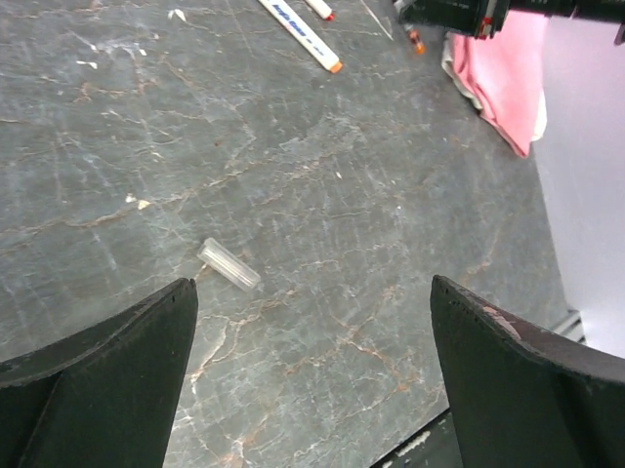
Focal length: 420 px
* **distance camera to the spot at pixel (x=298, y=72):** 33.1 cm
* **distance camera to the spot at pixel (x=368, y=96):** 38.8 cm
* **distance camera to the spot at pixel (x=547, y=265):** 62.2 cm
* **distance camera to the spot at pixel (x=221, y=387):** 24.5 cm
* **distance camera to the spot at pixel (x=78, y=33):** 22.4 cm
